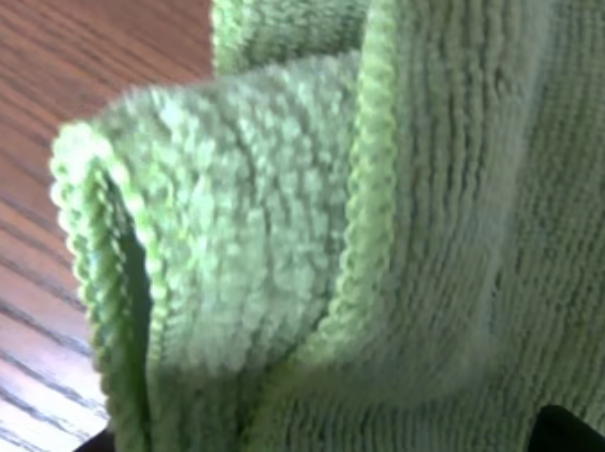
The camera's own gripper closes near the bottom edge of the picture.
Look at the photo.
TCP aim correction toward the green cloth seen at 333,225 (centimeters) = left 0 and up 4
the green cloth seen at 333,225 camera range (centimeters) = 7
